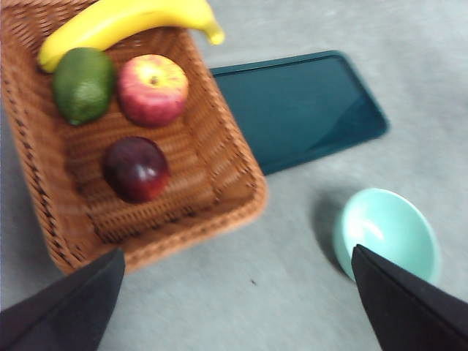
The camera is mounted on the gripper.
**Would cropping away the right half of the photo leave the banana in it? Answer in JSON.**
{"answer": "yes"}

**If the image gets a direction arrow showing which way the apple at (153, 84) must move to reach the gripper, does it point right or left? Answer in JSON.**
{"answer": "right"}

